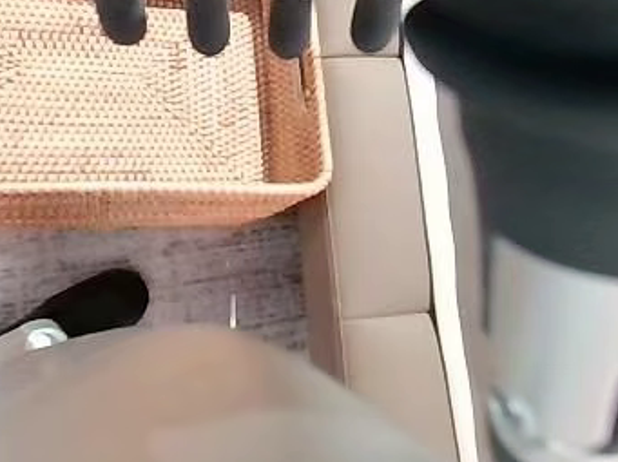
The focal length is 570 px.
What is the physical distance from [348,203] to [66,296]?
301mm

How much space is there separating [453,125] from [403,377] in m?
0.219

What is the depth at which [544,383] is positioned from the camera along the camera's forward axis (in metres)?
0.083

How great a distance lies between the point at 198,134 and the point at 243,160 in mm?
53

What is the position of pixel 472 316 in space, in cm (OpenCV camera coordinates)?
(12.7, 6.6, 45.7)

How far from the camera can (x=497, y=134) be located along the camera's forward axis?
68 mm

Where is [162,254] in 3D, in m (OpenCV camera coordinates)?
(-0.164, 0.026, 0.623)

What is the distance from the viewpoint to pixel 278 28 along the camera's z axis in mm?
175

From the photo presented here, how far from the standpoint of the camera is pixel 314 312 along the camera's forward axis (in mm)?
509

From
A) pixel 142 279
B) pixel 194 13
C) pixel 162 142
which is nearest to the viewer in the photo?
pixel 194 13

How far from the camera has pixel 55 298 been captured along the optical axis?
0.560 metres

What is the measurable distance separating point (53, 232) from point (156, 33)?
0.782 ft

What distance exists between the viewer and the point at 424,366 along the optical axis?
45.6cm

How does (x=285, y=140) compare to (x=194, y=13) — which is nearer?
(x=194, y=13)

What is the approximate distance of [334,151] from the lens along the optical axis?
501mm

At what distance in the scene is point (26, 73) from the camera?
0.526 metres

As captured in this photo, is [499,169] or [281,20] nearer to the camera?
[499,169]

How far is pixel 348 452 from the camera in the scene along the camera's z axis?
173 millimetres

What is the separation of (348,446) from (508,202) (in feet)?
0.413

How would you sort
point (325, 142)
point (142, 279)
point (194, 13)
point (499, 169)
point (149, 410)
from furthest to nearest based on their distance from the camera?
point (142, 279) > point (325, 142) > point (149, 410) > point (194, 13) > point (499, 169)

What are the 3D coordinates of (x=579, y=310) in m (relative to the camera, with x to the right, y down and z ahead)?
(0.033, 0.010, 0.074)

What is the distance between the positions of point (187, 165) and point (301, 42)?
395mm

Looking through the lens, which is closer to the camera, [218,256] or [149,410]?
[149,410]
